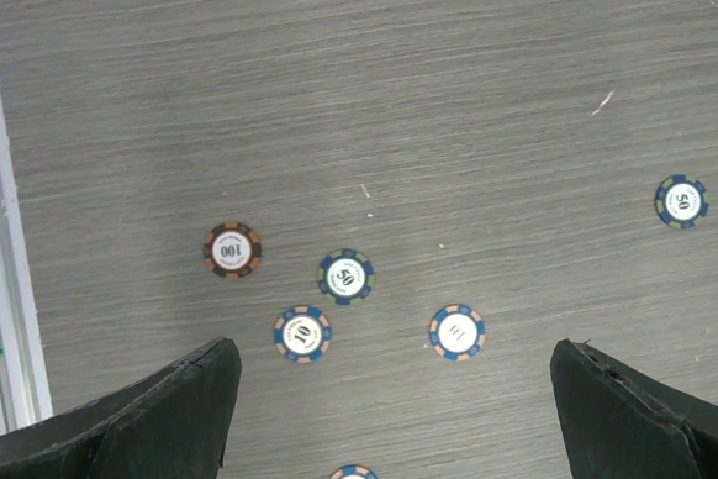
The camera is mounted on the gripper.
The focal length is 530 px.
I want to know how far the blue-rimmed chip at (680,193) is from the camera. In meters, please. 0.394 meters.
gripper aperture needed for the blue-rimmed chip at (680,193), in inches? 1.6 inches.
